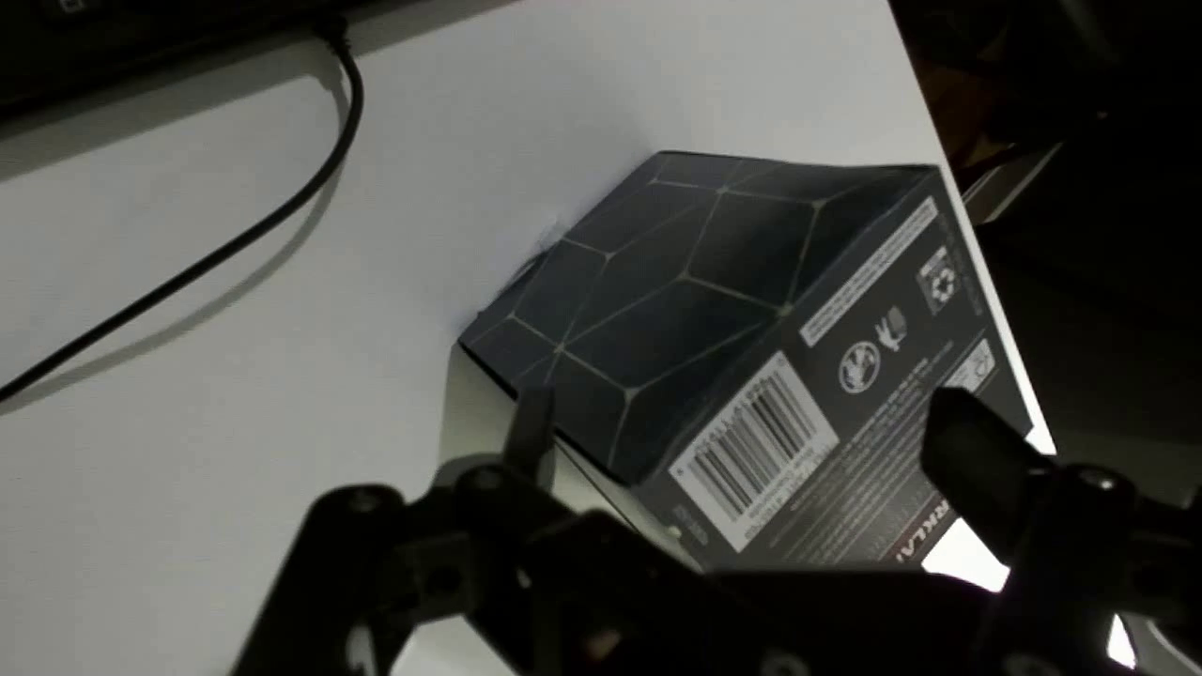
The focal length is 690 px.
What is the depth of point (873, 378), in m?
0.184
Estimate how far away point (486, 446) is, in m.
0.279
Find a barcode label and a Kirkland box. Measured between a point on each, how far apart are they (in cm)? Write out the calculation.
Barcode label: at (765, 442), depth: about 17.1 cm
Kirkland box: at (745, 320), depth: about 17.1 cm
Difference across the image: about 3.1 cm
Depth difference = 17.1 - 17.1 = 0.0 cm
Total distance = sqrt(difference across the image^2 + depth difference^2) = sqrt(3.1^2 + 0.0^2) = 3.1 cm
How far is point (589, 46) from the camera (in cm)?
25.8
